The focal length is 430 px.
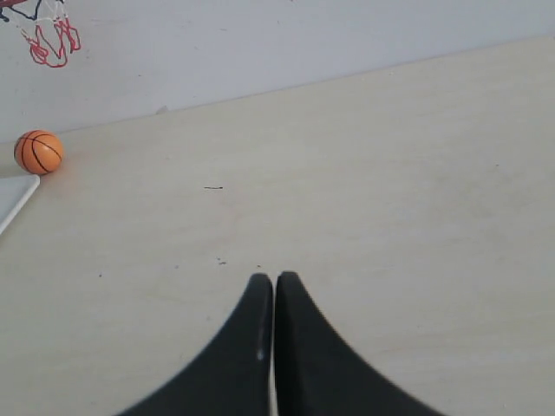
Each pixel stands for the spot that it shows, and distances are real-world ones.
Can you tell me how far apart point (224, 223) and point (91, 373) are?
17.0 centimetres

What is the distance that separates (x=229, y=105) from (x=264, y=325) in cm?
60.4

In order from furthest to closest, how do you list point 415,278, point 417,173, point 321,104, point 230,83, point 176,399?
point 230,83 → point 321,104 → point 417,173 → point 415,278 → point 176,399

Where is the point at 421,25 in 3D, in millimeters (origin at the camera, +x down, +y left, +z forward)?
(-234, -204, 609)

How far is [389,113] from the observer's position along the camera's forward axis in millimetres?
528

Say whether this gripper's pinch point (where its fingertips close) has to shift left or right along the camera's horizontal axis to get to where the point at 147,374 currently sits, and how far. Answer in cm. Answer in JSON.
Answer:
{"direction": "left", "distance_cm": 8.8}

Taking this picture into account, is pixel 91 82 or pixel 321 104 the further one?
pixel 91 82

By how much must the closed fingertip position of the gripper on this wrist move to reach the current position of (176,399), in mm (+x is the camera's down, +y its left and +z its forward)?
(-2, 14, -58)

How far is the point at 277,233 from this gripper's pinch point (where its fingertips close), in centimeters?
27.1

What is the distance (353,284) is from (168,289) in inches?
6.04

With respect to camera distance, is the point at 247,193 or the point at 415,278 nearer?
the point at 415,278

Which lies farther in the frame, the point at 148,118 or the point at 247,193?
the point at 148,118

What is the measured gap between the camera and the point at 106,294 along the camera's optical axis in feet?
1.22

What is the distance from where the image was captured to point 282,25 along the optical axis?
0.61 metres

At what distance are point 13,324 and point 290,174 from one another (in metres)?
0.29

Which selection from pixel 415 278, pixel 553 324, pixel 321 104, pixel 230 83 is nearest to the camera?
pixel 553 324

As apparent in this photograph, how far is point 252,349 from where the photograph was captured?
79mm

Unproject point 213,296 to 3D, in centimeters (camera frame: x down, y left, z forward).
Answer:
(8.5, 5.0, 34.3)

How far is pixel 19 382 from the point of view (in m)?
0.31

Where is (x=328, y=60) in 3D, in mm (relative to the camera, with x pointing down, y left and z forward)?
(-195, -77, 639)

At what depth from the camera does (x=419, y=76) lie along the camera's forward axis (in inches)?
23.38

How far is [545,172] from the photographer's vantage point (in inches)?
14.98

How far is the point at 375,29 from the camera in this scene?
612 mm

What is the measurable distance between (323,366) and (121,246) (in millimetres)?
385

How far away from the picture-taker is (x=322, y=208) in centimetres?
40.6

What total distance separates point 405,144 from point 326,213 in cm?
13.6

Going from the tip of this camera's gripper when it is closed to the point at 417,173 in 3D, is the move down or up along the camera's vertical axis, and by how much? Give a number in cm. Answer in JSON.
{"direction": "up", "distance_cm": 4.9}
